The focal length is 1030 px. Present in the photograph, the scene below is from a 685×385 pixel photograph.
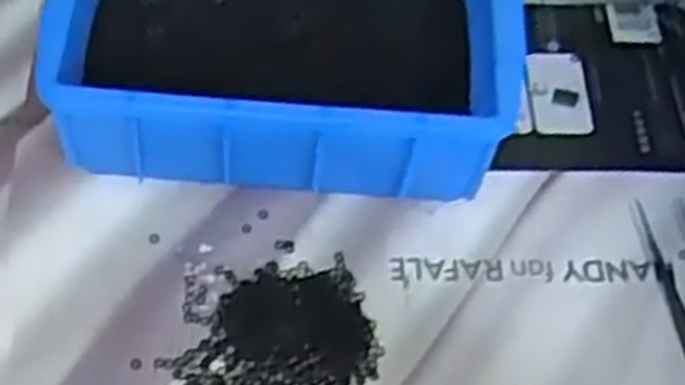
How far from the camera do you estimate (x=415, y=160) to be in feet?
1.036

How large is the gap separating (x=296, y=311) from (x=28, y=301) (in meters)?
0.084

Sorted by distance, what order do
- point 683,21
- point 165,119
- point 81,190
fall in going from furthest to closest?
point 683,21 → point 81,190 → point 165,119

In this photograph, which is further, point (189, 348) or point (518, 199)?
point (518, 199)

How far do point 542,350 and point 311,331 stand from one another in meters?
0.073

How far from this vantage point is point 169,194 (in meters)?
0.341

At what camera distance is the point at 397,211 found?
0.346 m

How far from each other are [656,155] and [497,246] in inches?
2.72

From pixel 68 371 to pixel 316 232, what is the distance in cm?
9.0

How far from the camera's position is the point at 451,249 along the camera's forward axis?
0.340 meters

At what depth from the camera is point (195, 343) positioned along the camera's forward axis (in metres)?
0.316

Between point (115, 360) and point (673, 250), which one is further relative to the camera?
point (673, 250)

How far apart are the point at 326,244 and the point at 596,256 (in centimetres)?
8.8

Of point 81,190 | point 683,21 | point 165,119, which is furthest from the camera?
point 683,21

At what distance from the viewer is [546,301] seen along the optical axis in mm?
336

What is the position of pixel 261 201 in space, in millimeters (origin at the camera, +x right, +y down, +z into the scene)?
(-27, 3, 344)

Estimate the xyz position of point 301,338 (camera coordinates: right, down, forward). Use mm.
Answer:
(-13, 45, 319)

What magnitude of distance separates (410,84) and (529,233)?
0.064 meters

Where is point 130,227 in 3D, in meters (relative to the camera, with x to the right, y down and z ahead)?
(-0.070, 0.011, 0.335)

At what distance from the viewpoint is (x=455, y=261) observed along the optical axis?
1.110ft

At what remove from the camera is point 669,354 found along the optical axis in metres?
0.327

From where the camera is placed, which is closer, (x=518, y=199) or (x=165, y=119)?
(x=165, y=119)

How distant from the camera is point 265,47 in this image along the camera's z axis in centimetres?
34.8
